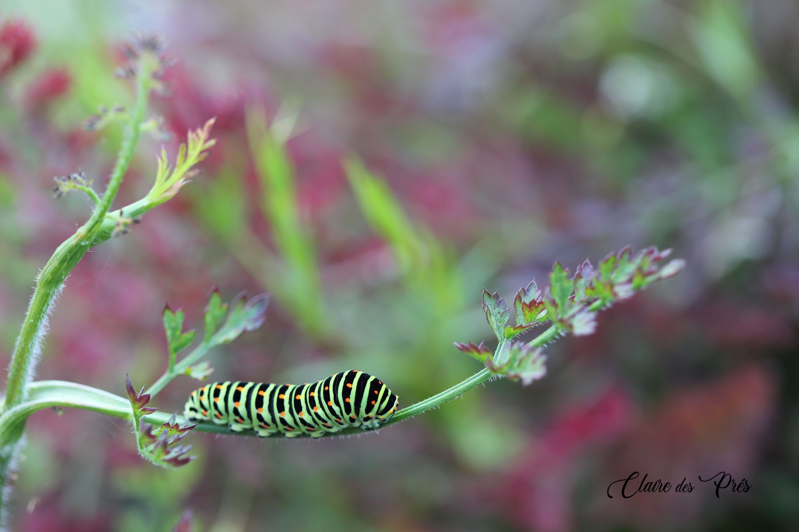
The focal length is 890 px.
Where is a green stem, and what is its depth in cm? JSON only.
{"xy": [69, 260], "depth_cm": 14.9}
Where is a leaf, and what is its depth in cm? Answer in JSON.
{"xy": [242, 317], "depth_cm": 17.6}
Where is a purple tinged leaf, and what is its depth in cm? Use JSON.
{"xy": [519, 363], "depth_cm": 14.6}
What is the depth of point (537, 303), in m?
0.153
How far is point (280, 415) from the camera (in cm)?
16.6
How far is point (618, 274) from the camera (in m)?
0.150
